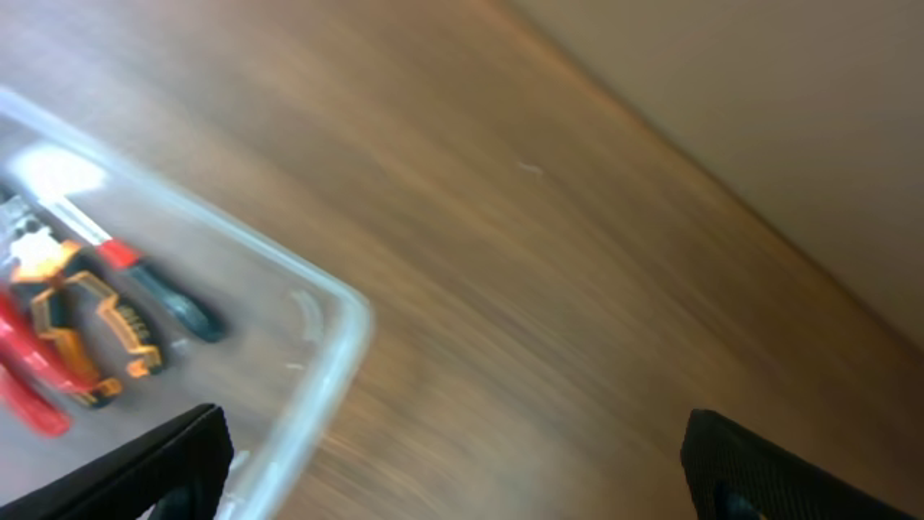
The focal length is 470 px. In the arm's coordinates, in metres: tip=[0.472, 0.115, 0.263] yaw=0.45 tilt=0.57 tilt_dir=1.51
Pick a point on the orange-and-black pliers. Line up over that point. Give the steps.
Orange-and-black pliers: pixel (55, 272)
Spot straight below the gripper: (350, 324)
Error right in the picture: about -0.187 m
Error up in the picture: about 0.037 m
Picture right, in the arm's axes = (cos(yaw), sin(yaw)) = (cos(0.45), sin(0.45)) = (0.900, 0.435)
Picture up, in the arm's axes = (-sin(yaw), cos(yaw)) = (-0.435, 0.900)
Move = error right * picture right + error up * picture up = -0.187 * (0.900, 0.435) + 0.037 * (-0.435, 0.900) = (-0.184, -0.048) m
New position = tip + move = (0.472, 0.115) + (-0.184, -0.048) = (0.288, 0.067) m
Distance to move = sqrt((-0.184)^2 + (-0.048)^2) = 0.190 m
Lined up already (within 0.02 m)? 0.190 >= 0.02, so no
